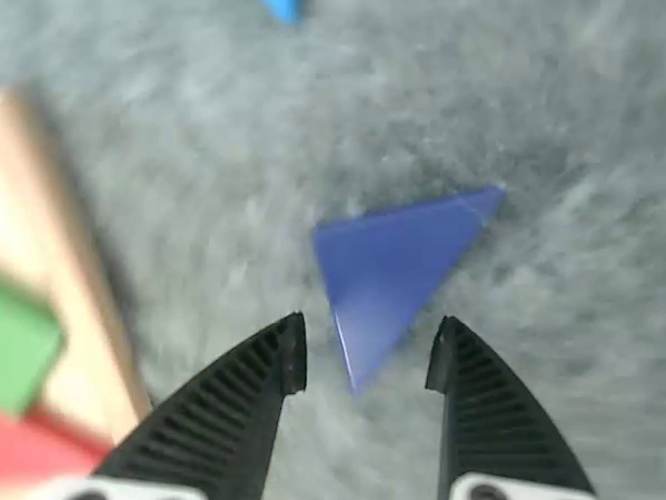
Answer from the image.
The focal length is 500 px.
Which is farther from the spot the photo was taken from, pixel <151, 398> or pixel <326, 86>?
pixel <151, 398>

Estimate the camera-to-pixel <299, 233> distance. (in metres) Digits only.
0.132

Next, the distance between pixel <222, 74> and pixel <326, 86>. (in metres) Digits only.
0.025

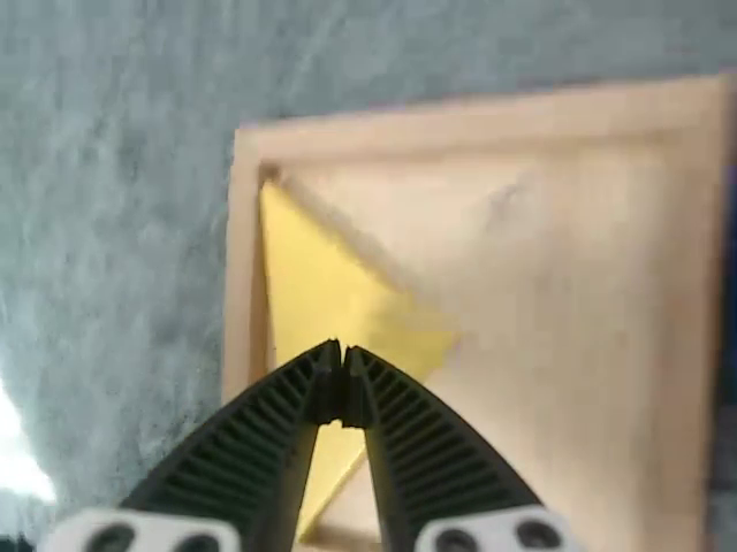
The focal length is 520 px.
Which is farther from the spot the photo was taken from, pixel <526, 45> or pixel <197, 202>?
pixel <197, 202>

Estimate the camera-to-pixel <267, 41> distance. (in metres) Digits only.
0.163

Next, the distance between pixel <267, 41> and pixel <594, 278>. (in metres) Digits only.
0.118

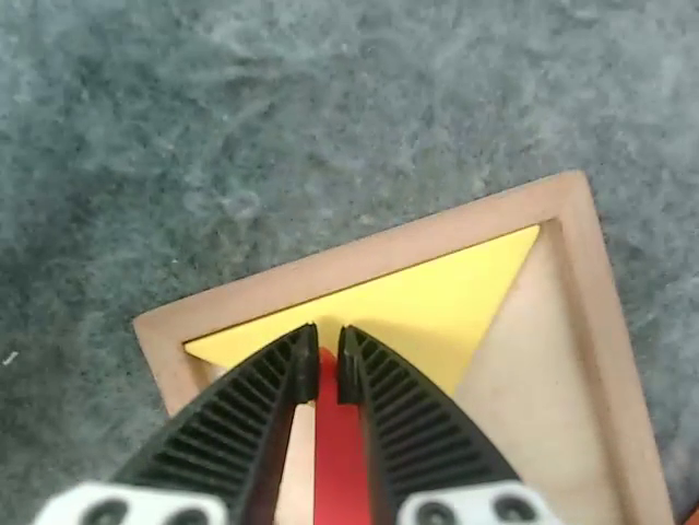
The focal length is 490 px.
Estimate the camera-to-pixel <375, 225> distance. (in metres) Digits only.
0.136

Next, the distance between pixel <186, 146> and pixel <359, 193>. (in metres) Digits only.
0.047

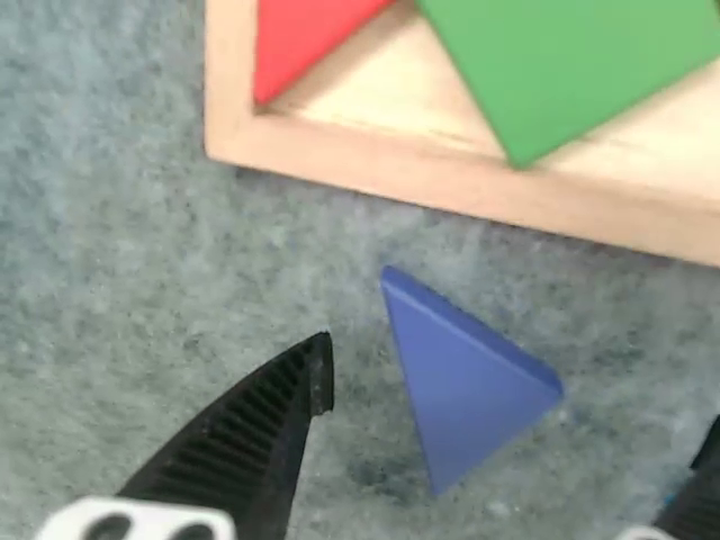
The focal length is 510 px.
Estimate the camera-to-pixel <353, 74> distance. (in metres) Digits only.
0.100

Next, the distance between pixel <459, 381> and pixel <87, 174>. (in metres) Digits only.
0.100

